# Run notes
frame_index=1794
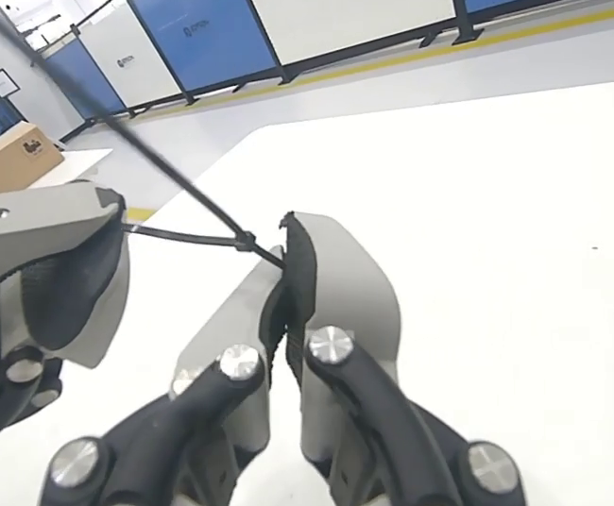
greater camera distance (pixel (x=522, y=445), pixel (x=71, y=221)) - Pixel (x=522, y=445).
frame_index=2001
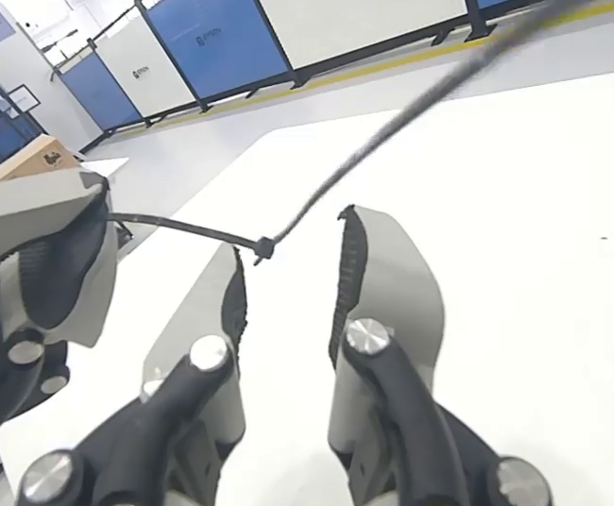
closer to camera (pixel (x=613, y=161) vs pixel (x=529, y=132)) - Pixel (x=613, y=161).
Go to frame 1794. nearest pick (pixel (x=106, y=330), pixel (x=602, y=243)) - Pixel (x=106, y=330).
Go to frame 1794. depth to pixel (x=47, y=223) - 110 mm.
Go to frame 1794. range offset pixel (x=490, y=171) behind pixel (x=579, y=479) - 173 mm.
